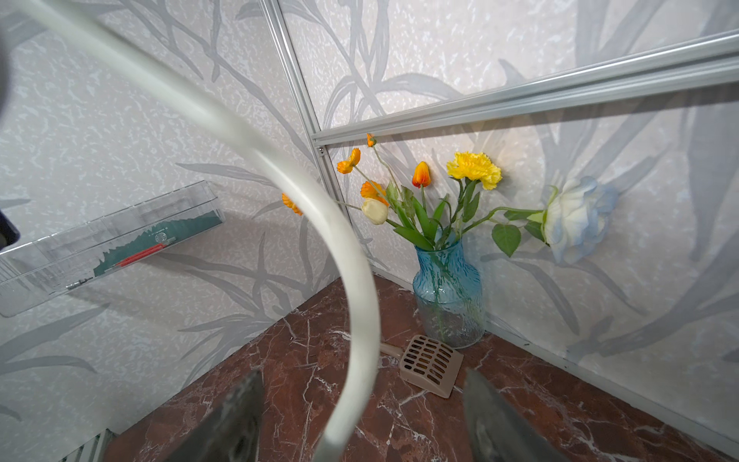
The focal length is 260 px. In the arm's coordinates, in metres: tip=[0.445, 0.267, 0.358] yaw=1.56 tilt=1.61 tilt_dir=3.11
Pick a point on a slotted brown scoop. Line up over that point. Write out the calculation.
Slotted brown scoop: pixel (429, 360)
Going straight down, the gripper lands: below the image
Offset right in the image ≈ 0.029 m
Offset up in the image ≈ 0.272 m
Image right, in the arm's axes = (cos(yaw), sin(yaw)) = (cos(1.56), sin(1.56)) = (0.011, 1.000)
Image up, in the arm's axes = (-sin(yaw), cos(yaw)) = (-1.000, 0.011)
Move = offset right · image right + offset up · image up = 0.029 · (0.011, 1.000) + 0.272 · (-1.000, 0.011) = (-0.272, 0.032) m
Goal = tip + move = (0.445, 0.267) + (-0.272, 0.032) = (0.173, 0.299) m
Length of the move = √((-0.272)² + 0.032²) = 0.274 m
Lined up already (within 0.02 m)? 0.274 ≥ 0.02, so no
